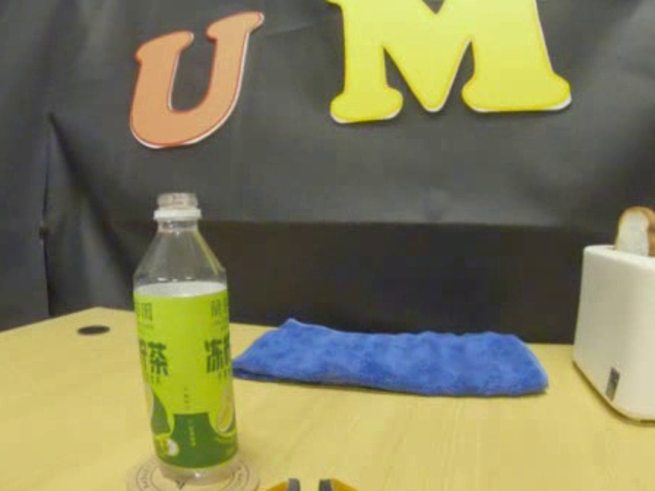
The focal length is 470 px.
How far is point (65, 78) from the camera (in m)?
0.901
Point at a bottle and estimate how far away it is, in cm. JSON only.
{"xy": [179, 284], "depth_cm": 24.9}
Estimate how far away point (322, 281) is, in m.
0.700
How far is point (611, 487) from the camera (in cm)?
24.2
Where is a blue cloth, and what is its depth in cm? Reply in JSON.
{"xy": [426, 364], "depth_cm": 49.9}
